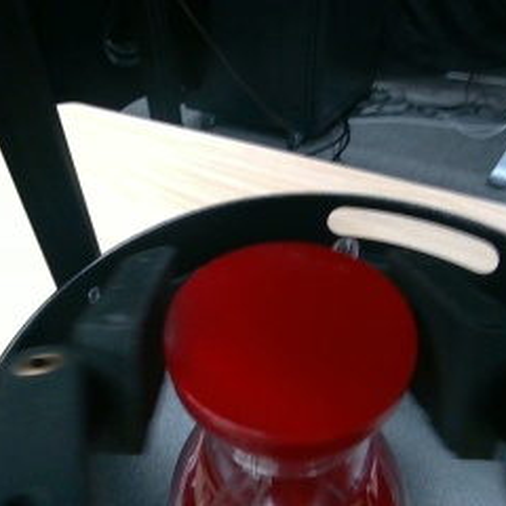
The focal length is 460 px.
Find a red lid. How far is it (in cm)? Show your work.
Pixel: (289, 338)
Endpoints: (165, 349), (414, 349)
Apparent span = 414 - 165 = 249 px
Physical span ≈ 3.9 cm
Distance from the camera = focal length * physical span / apparent span = 460 * 3.9 / 249 = 7.2 cm
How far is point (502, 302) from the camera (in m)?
0.23
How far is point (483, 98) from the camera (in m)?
1.83
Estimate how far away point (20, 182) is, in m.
0.17
